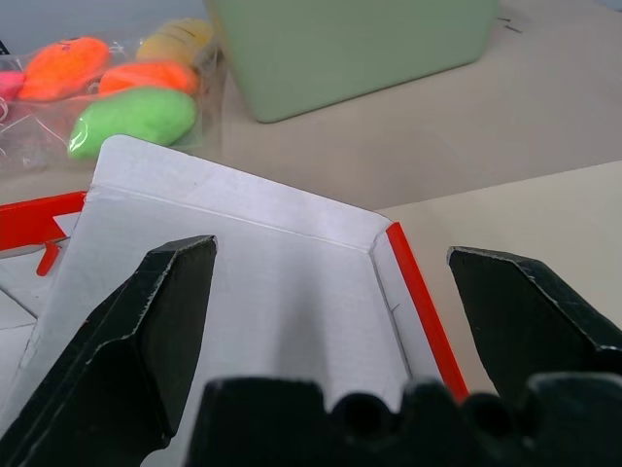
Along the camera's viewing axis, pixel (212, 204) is 18.1 cm out.
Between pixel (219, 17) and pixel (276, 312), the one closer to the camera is pixel (276, 312).
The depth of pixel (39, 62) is 40.1 cm.
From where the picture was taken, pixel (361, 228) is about 20.7 cm away.
